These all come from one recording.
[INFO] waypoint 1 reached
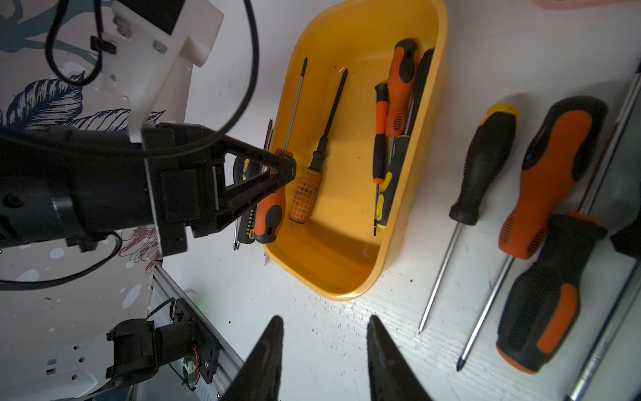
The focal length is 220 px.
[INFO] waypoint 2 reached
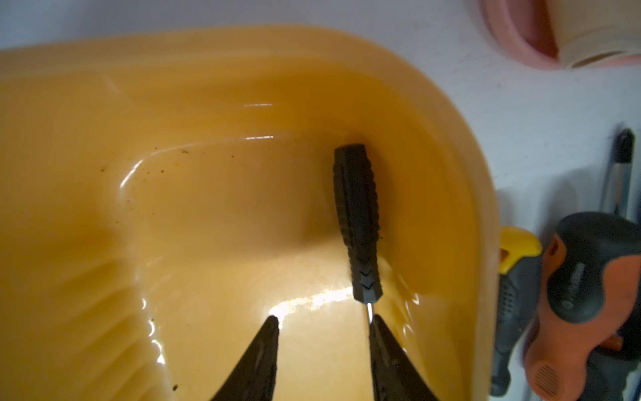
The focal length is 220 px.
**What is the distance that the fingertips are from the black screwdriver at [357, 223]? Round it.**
Approx. 4 centimeters.

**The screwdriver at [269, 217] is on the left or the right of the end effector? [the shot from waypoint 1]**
Left.

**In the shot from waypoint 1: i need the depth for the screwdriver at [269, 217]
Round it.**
Approx. 21 centimeters.

